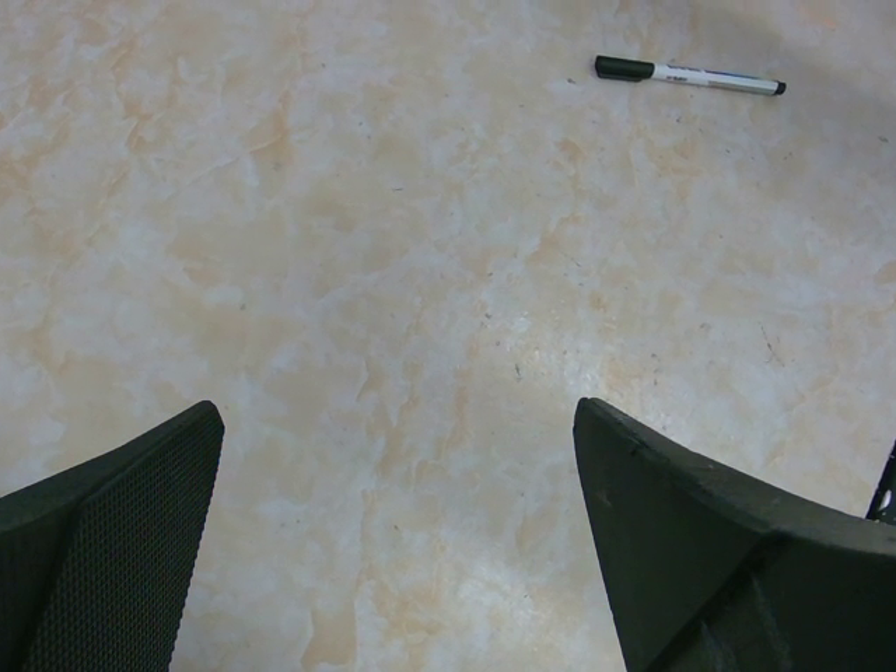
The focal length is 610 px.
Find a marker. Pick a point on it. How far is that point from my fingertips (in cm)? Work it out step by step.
Where the fingertips would meet: at (397, 415), depth: about 14.9 cm
Marker: at (616, 69), depth: about 43.6 cm
Ahead = object depth - fingertip depth = 43.6 - 14.9 = 28.7 cm
Right of the fingertips: about 15.9 cm
Down from the fingertips: about -21.3 cm
Distance = sqrt(ahead^2 + right^2 + down^2) = sqrt(28.7^2 + 15.9^2 + (-21.3)^2) = 39.1 cm
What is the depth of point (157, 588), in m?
0.108
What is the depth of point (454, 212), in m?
0.407
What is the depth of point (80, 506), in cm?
8.1
